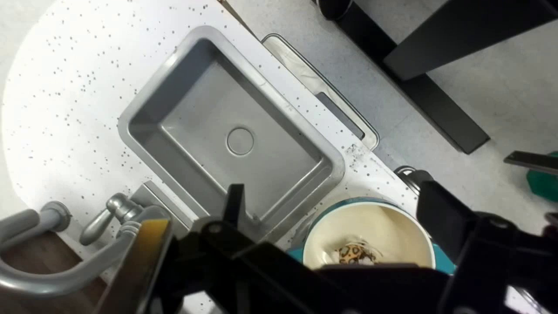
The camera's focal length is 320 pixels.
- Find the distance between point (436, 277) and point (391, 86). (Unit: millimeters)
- 907 millimeters
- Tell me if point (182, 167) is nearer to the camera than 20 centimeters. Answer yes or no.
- no
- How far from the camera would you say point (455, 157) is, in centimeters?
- 92.1 centimeters
